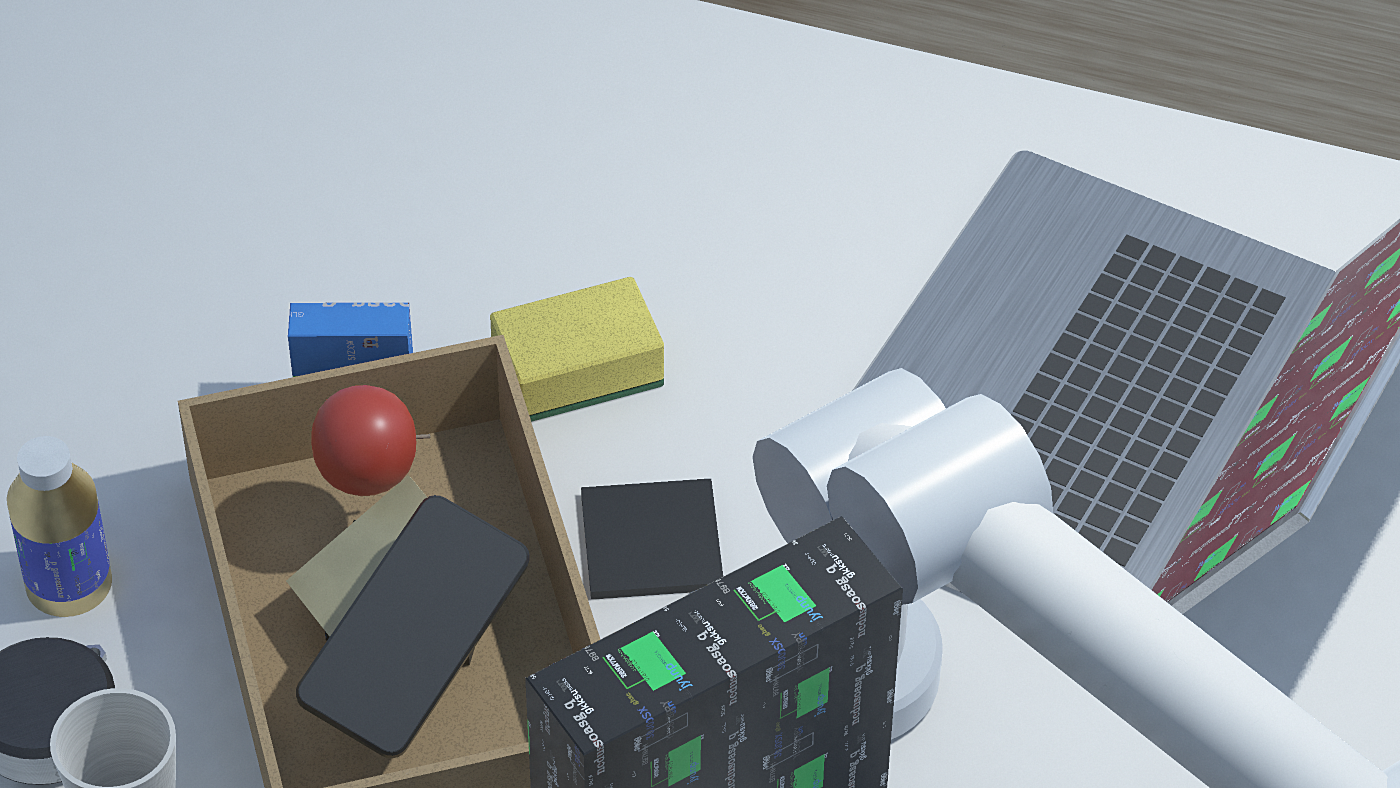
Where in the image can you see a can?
(41, 700)

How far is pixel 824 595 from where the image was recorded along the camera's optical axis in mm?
1921

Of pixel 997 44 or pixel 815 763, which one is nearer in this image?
pixel 815 763

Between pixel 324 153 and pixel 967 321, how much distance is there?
0.444 meters

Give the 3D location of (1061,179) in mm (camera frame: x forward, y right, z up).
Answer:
(2480, 235, 140)

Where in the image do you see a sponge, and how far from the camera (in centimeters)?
(582,347), 234.8 centimeters

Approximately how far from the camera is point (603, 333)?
2355mm

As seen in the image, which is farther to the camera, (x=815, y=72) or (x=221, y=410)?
(x=815, y=72)

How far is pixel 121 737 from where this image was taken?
6.992 ft

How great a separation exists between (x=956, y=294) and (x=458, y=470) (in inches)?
13.38

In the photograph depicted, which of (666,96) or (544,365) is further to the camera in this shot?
(666,96)

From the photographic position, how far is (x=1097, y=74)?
3.758 m

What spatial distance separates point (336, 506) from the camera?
7.595 ft

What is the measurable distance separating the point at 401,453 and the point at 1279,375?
55.2cm

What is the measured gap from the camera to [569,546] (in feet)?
7.238

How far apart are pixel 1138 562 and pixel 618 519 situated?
314mm

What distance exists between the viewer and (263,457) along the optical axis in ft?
7.632

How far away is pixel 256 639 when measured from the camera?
2.251 meters

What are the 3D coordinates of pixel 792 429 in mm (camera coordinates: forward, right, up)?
(2066, 50, -19)
